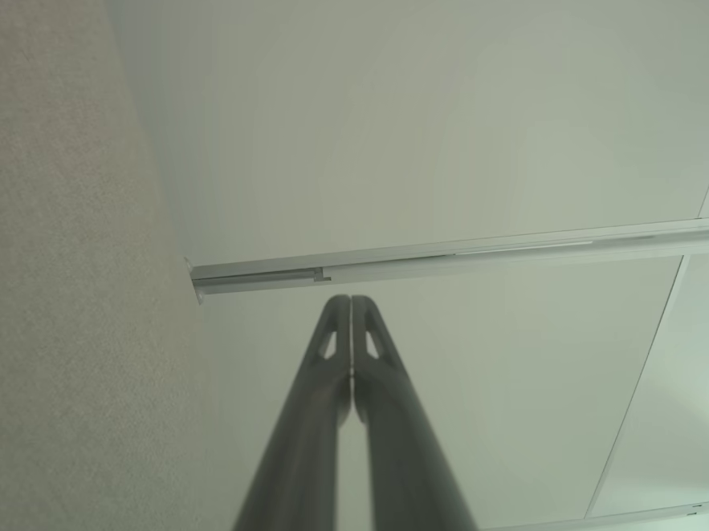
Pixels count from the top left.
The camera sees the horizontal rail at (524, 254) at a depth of 723 mm.
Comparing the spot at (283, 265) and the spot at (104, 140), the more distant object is the spot at (283, 265).
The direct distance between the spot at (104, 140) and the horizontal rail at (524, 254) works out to 666 mm.
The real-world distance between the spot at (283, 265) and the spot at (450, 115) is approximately 405 mm.
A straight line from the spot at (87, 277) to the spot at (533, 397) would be 900 mm long.
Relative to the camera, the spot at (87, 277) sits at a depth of 237 mm.
